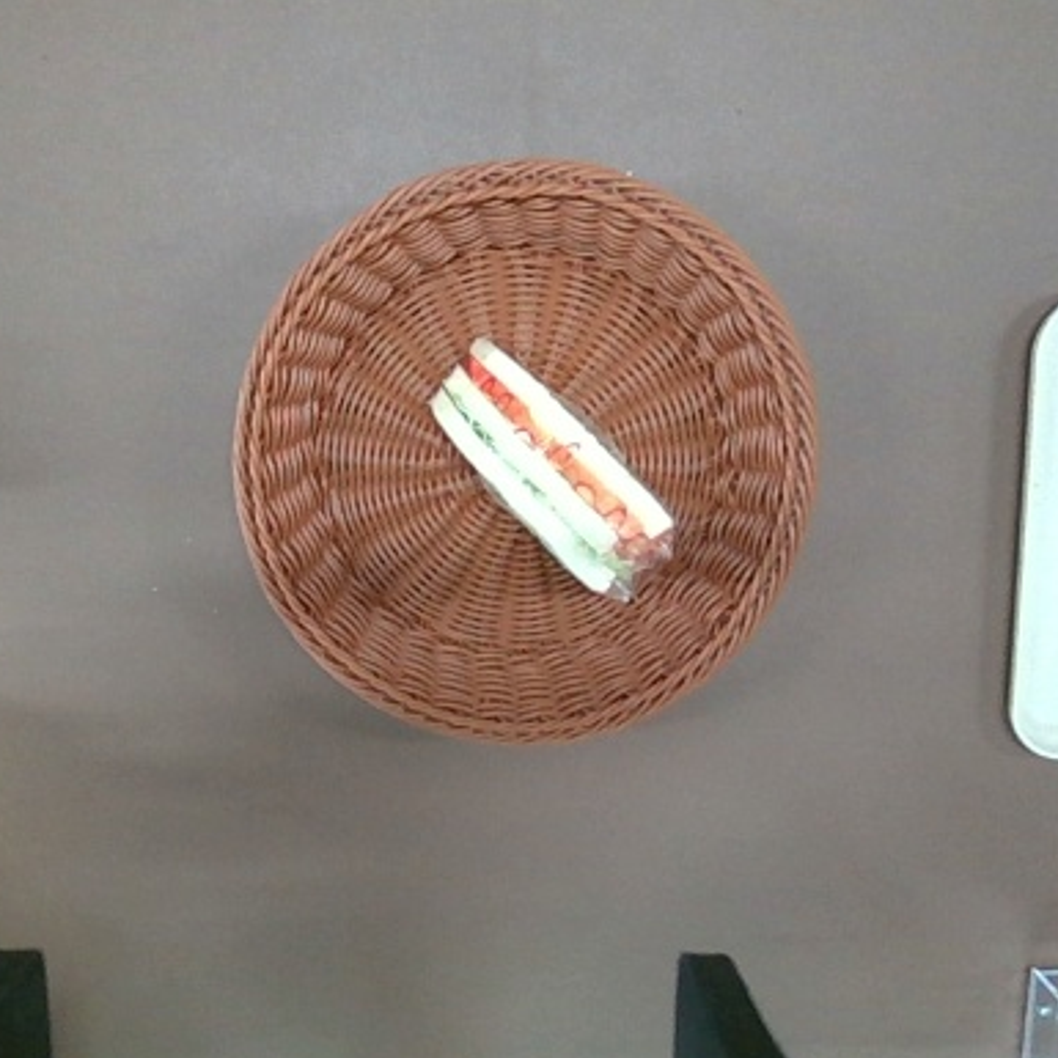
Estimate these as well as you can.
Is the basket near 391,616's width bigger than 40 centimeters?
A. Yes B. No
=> B
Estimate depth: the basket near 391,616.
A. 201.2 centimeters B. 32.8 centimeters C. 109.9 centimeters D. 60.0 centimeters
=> D
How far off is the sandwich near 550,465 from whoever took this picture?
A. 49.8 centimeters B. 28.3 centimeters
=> A
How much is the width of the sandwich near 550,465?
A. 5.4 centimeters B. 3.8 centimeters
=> A
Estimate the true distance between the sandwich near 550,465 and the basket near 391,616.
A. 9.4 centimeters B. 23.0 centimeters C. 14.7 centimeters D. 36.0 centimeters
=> C
